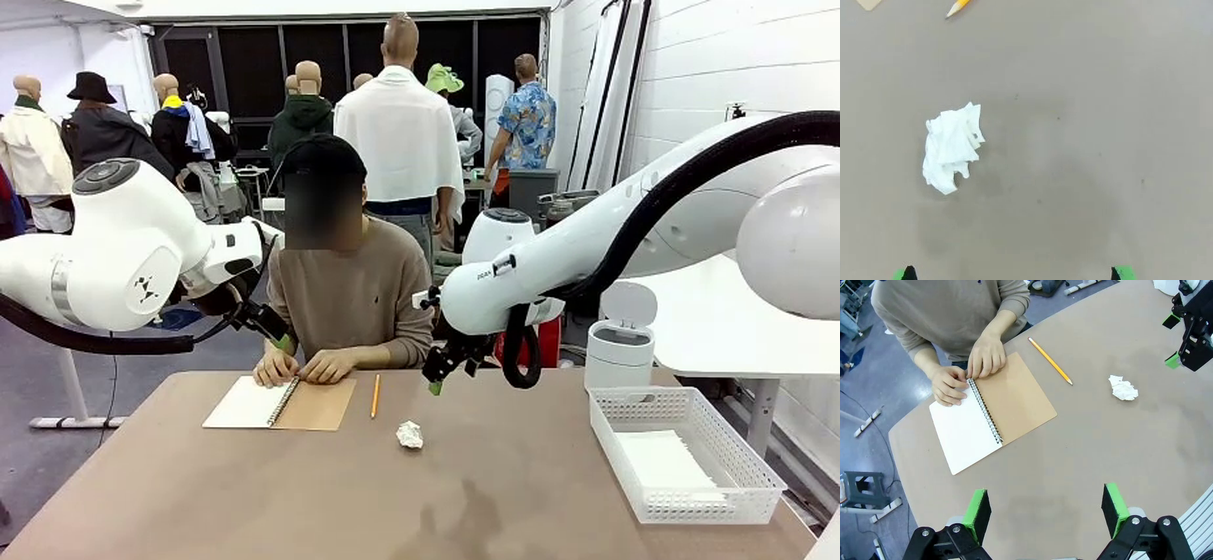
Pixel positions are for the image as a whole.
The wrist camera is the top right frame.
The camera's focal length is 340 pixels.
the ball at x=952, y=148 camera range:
9.7 inches.
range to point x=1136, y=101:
11.0 inches.
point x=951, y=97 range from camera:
10.7 inches.
